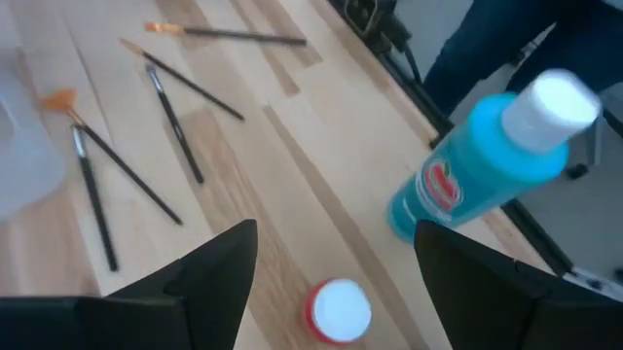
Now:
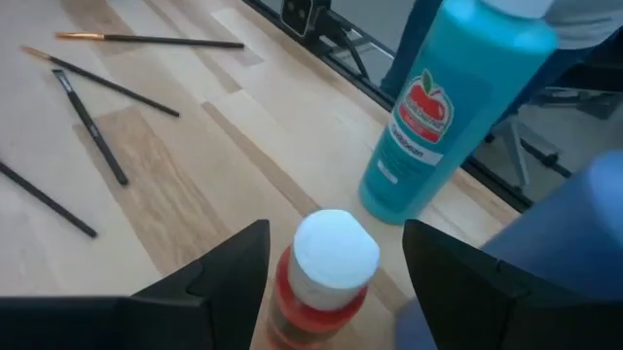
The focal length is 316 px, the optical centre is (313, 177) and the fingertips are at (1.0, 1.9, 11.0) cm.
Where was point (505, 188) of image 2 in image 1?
[528, 223]
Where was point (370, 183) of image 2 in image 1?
[395, 211]
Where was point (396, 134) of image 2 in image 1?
[420, 190]
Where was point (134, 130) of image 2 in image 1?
[208, 132]
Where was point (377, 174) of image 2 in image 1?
[401, 209]
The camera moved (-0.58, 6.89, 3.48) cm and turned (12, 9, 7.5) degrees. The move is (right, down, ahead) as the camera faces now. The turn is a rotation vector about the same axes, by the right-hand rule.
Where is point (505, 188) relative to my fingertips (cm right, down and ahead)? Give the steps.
Same point in image 1: (528, 223)
Lens distortion: small
Without the rotation = (528, 223) rotated by (-12, -9, -7.5) degrees = (477, 261)
Parallax in y = 261 - 188 = 73 px
Pixels from centre = 261 - 177 = 84 px
Depth = (focal length · move down - pixels from centre · move ahead) / parallax = (316 · 6.89 - 84 · 3.48) / 73 = (2177.24 - 292.32) / 73 = 1884.92 / 73 = 25.8 cm
Right of the camera ≈ 15.8 cm
Down from the camera ≈ 0.9 cm
From the fingertips = (right, down, depth) - fingertips = (15.8, 0.9, 25.8) - (1.0, 1.9, 11.0) = (14.8, -1.0, 14.8) cm
Between the fingers? no
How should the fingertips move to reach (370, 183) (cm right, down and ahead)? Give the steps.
Same point in image 1: (395, 211)
Lens distortion: small
Without the rotation = (395, 211) rotated by (-12, -9, -7.5) degrees = (354, 270)
Parallax in y = 270 - 183 = 87 px
Pixels from centre = 270 - 177 = 93 px
Depth = (focal length · move down - pixels from centre · move ahead) / parallax = (316 · 6.89 - 93 · 3.48) / 87 = (2177.24 - 323.64) / 87 = 1853.6 / 87 = 21.3 cm
Right of the camera = (x - centre x) · depth / focal length = (370 - 313) · 21.3 / 316 = 3.8 cm
Down from the camera = (y - centre y) · depth / focal length = (183 - 177) · 21.3 / 316 = 0.4 cm
From the fingertips = (right, down, depth) - fingertips = (3.8, 0.4, 21.3) - (1.0, 1.9, 11.0) = (2.8, -1.5, 10.3) cm
Between the fingers? no
